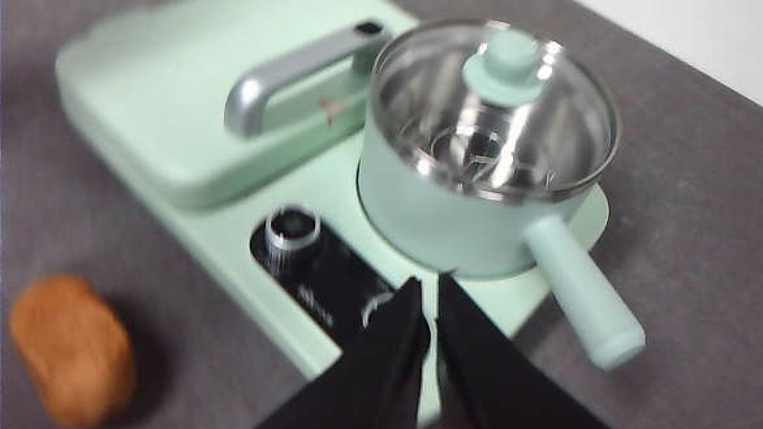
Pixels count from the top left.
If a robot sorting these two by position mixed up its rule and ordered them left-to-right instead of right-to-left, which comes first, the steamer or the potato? the potato
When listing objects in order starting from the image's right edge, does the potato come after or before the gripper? after
